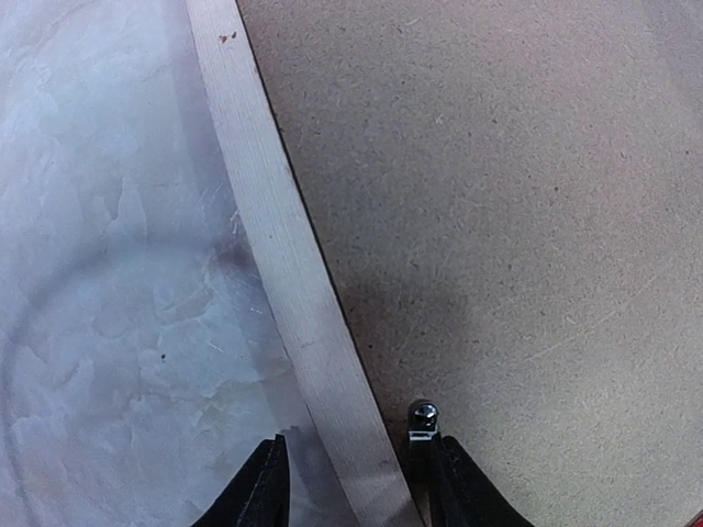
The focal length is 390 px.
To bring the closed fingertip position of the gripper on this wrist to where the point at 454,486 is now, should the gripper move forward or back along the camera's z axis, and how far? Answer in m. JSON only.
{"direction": "back", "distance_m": 0.025}

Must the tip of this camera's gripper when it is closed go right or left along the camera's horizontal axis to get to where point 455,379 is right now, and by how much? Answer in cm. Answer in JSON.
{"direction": "right", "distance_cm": 2.6}

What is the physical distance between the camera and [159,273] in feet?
0.35

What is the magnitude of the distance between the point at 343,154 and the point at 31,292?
11.8cm

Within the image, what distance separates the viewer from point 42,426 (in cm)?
10.0

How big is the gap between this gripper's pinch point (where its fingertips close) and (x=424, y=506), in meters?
0.03

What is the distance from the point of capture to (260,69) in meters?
0.10

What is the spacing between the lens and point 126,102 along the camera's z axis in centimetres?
11.1

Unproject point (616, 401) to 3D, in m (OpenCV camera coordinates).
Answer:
(0.084, 0.044, 0.099)

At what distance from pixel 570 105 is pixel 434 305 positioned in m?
0.08

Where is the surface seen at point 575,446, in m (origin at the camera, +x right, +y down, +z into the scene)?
(0.069, 0.057, 0.098)

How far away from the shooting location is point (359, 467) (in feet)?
0.28

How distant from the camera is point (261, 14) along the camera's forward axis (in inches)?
4.19

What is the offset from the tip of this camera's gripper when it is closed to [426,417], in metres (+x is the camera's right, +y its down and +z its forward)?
(0.019, -0.010, 0.003)

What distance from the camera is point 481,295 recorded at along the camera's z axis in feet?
0.33

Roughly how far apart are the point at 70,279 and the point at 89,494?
7.7cm

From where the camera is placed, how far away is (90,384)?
0.10m

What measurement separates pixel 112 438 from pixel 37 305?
0.174ft

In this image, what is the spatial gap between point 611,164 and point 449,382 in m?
0.09

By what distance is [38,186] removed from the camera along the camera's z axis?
10.7 centimetres

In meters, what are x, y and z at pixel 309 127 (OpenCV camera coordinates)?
(-0.012, -0.038, 0.103)

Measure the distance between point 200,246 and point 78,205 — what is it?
5.0 cm
